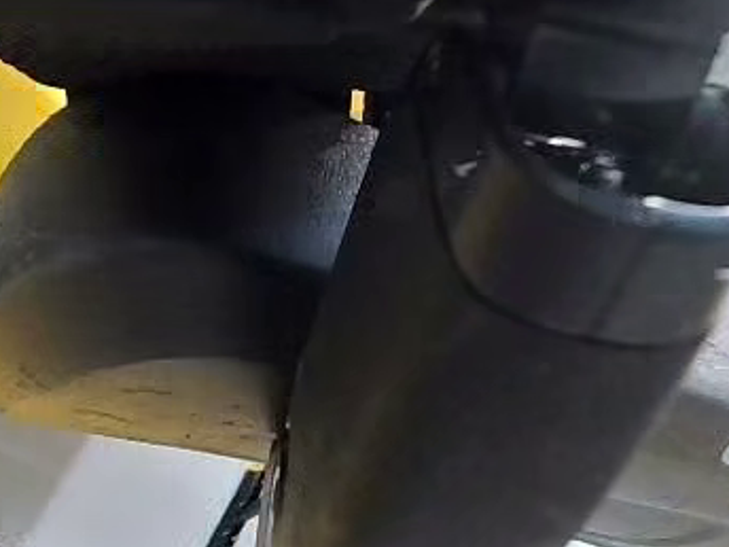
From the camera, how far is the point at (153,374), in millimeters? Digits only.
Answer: 109
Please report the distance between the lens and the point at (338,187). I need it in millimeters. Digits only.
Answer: 102
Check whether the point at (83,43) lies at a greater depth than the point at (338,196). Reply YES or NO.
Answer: NO.
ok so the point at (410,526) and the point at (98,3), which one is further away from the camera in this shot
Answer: point at (410,526)
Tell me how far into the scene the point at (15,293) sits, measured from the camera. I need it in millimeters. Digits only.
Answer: 103
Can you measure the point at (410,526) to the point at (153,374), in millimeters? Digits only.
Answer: 48
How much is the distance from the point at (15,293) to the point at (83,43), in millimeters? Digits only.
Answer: 53
